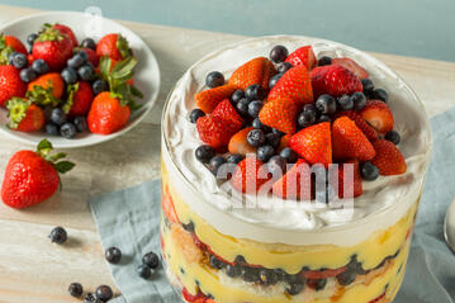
In this picture, how far from the camera is point column 99, row 194? Answer in a sentence.
As far as I can tell, point column 99, row 194 is 102.8 centimeters from the camera.
Find the distance between the strawberry located at column 333, row 80 and the camera. Answer in a sentence.
Along the camera's viewing axis, the strawberry located at column 333, row 80 is 80.0 centimeters out.
camera to the glass trifle bowl located at column 280, row 236 distance pls
Answer in a sentence.
Seen from the camera, the glass trifle bowl located at column 280, row 236 lies at a depth of 75.2 centimeters.
